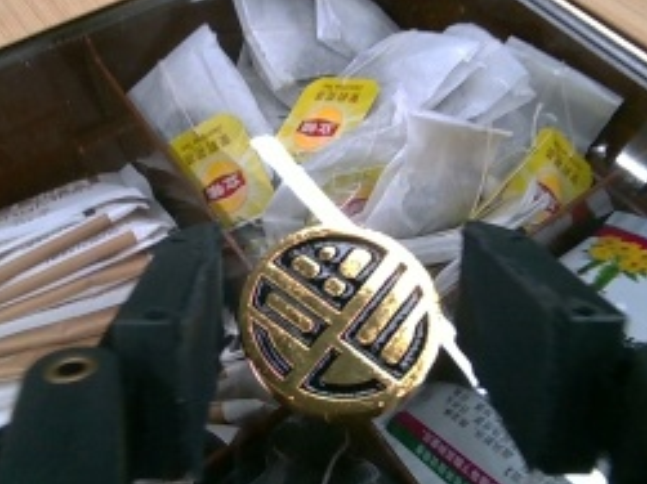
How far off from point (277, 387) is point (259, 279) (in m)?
0.019

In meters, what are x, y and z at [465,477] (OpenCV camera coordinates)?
(0.031, 0.051, 0.126)

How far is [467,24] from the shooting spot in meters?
0.188

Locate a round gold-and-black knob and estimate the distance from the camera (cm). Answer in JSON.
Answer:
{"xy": [341, 317], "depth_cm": 8.8}

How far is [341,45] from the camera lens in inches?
7.30

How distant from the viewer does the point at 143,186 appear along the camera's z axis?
16.3cm

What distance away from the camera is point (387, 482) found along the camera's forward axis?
10.6 cm

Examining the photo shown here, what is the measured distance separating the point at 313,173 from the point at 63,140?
0.094 metres

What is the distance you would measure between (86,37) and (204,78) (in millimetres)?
37

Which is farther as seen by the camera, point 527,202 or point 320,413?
point 527,202

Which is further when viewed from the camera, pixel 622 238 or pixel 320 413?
pixel 622 238

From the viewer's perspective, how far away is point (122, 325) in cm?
6.9

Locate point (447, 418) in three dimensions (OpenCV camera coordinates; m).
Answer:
(0.030, 0.043, 0.138)

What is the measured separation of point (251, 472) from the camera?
10.7 centimetres

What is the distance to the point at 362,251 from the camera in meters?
0.092

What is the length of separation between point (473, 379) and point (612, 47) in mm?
103

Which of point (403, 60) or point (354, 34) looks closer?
point (403, 60)

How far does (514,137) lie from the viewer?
0.159 metres
